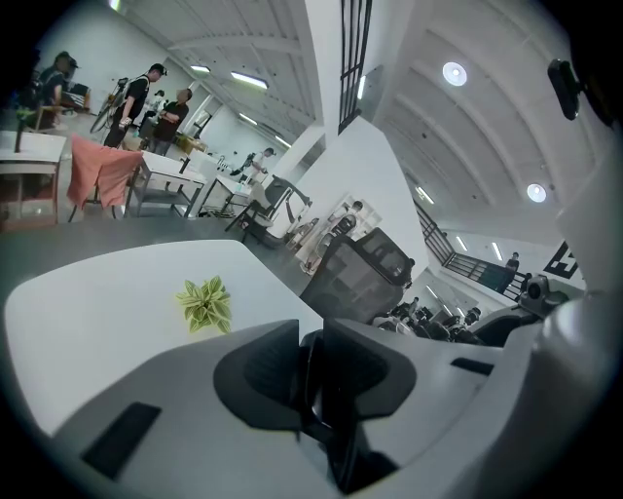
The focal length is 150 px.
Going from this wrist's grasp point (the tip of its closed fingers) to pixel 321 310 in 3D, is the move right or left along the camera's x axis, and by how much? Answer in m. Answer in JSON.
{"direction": "right", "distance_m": 0.059}

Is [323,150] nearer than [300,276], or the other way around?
[300,276]

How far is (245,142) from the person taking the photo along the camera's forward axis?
207.79 inches

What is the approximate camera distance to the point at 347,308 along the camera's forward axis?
74.0 centimetres

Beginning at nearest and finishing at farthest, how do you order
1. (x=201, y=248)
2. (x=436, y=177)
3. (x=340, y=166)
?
1. (x=201, y=248)
2. (x=340, y=166)
3. (x=436, y=177)

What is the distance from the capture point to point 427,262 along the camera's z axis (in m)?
3.311

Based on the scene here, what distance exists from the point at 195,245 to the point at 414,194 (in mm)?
9155

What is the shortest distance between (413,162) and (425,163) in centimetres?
67.1

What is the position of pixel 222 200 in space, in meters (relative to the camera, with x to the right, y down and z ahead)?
(-2.029, -1.055, 3.102)

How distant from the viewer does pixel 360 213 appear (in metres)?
3.341

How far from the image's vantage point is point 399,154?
5.692 meters

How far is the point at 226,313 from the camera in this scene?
0.629ft

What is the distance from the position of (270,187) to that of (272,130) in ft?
15.379

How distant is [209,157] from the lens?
3.629 m

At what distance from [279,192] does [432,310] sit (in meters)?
7.033

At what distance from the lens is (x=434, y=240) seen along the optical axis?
4.591 metres

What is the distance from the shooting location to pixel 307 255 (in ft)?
10.326

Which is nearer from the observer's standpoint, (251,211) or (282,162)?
(251,211)

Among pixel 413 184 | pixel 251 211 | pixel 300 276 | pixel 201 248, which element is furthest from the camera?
pixel 413 184

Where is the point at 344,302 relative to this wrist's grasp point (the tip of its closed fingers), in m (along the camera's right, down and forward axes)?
(0.179, 0.252, 0.628)

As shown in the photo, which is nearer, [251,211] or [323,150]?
[251,211]

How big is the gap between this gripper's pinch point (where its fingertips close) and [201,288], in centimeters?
19.9

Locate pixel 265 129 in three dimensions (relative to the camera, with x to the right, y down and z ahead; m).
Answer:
(-1.776, -4.746, 4.984)

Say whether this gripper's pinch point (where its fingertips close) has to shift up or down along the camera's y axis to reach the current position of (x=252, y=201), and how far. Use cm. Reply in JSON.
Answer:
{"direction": "up", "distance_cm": 61.0}

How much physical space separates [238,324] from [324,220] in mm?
3344

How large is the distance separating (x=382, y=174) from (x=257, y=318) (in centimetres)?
390.4

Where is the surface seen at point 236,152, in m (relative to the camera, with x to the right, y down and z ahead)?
(-3.146, -4.014, 5.393)
